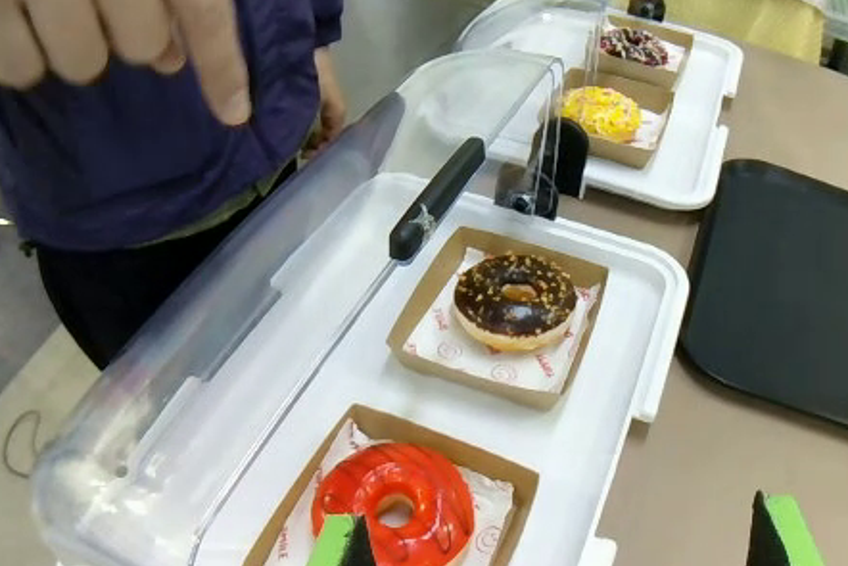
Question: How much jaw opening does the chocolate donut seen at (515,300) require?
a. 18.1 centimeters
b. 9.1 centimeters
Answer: b

